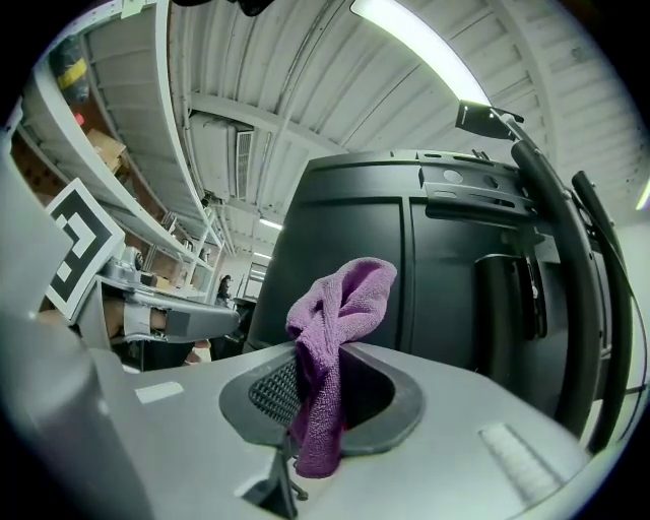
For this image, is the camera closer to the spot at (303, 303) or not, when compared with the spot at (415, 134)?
Yes.
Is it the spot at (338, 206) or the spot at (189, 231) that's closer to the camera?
Of the spot at (338, 206) and the spot at (189, 231), the one in front from the camera's view is the spot at (338, 206).
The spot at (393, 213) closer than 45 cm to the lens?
Yes.
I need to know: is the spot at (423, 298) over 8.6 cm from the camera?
Yes.
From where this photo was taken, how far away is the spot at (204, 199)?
The distance between the camera and the spot at (204, 199) comes out to 135.4 cm.
